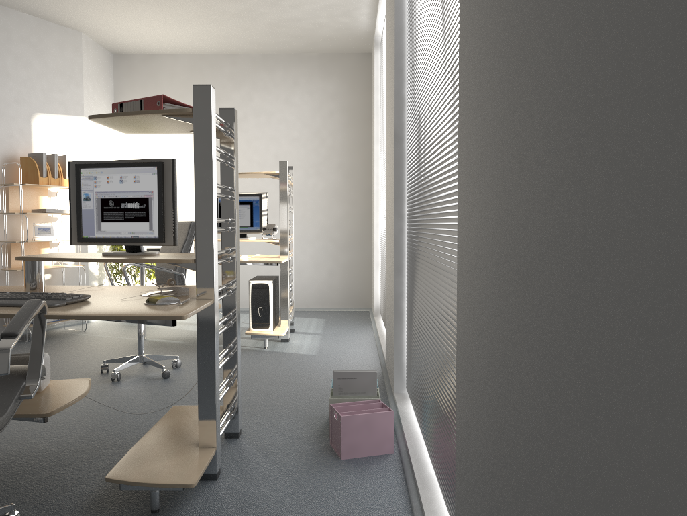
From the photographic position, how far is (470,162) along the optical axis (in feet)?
4.05

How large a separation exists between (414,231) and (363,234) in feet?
13.2

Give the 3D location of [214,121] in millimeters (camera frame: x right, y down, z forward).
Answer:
(-510, -536, 2347)

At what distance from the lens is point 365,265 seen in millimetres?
7006

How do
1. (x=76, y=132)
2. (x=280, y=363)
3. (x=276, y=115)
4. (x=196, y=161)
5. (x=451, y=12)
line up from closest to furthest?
(x=451, y=12), (x=196, y=161), (x=280, y=363), (x=76, y=132), (x=276, y=115)

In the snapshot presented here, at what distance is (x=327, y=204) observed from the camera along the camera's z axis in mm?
6970

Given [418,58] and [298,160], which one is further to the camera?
[298,160]

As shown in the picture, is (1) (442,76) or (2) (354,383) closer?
(1) (442,76)

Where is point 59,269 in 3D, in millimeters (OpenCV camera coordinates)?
(-2836, 110, 5939)

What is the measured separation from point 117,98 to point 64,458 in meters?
5.30

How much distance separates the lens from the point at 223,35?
621cm

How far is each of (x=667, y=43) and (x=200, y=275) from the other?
80.8 inches

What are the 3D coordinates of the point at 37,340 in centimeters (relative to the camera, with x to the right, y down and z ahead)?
(-99, 27, 193)

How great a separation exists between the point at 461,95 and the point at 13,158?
5.34 meters

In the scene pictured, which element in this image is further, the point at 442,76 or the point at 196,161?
the point at 196,161

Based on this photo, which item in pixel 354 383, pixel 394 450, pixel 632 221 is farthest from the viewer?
pixel 354 383

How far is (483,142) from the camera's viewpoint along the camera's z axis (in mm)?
1115

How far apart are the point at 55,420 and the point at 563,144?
3168mm

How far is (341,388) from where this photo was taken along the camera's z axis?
2892 millimetres

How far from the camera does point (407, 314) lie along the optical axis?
3.34 m

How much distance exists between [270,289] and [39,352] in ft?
9.86

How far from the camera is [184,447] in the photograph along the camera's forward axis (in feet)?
7.78

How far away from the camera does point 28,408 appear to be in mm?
2417
